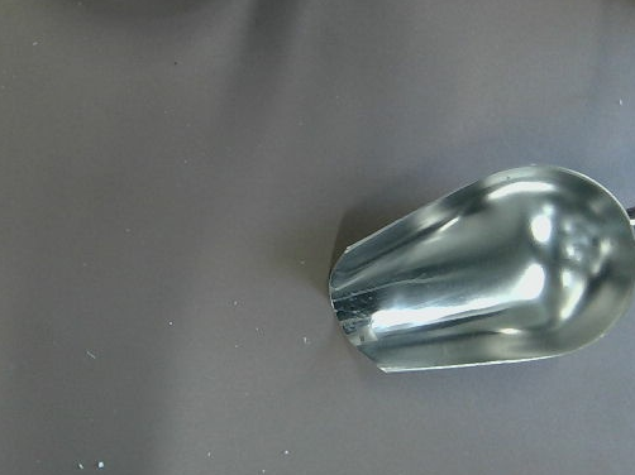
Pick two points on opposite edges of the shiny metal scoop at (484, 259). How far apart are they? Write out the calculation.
Real size ≈ 9.8 cm
Opposite edges: (475, 182), (498, 363)
Size in the image = √((498 − 475)² + (363 − 182)²) = 182 px
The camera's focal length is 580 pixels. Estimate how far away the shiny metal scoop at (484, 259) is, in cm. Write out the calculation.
Depth = focal length × real size ÷ size in the image = 580 × 9.8 ÷ 182 = 31.2 cm
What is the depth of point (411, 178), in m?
0.33
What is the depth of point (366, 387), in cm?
32.5
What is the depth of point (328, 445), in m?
0.32
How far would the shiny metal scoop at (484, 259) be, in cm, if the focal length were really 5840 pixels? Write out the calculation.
Depth = focal length × real size ÷ size in the image = 5840 × 9.8 ÷ 182 = 314.5 cm
